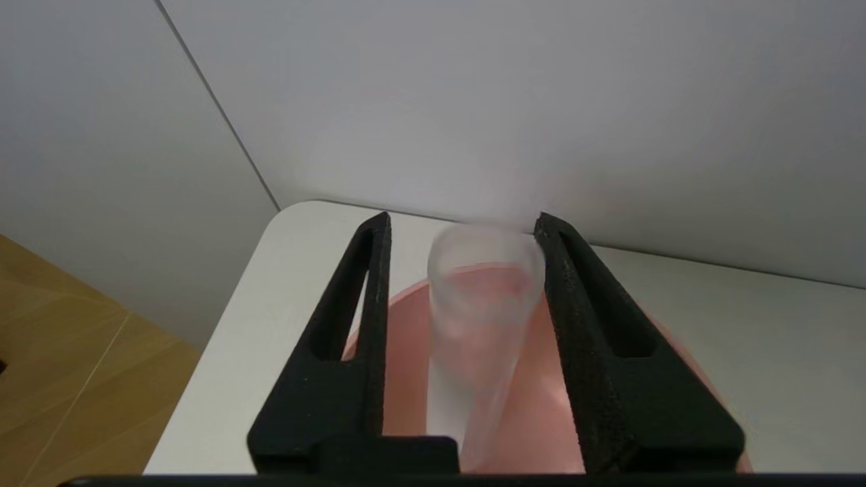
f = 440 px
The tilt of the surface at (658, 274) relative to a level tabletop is 0°.
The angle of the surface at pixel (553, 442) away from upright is 65°.
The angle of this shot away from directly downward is 30°.
